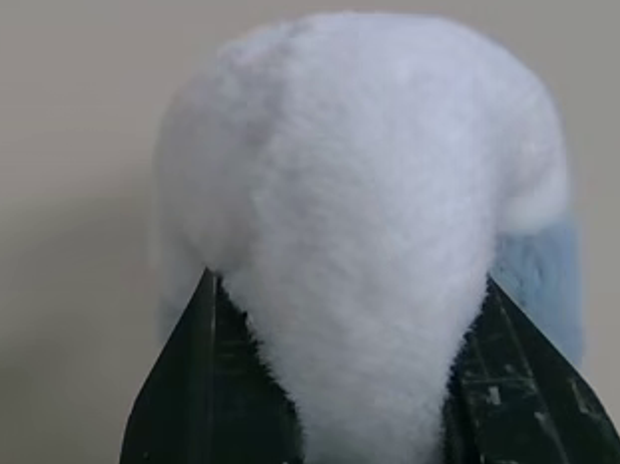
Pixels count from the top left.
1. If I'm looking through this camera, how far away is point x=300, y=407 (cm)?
7 cm
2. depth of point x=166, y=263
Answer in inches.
4 in
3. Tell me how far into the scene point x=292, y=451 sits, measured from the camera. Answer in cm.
6 cm
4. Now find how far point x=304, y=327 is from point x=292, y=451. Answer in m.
0.01 m
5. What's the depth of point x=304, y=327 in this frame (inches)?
3 in
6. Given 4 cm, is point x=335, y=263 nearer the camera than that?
No
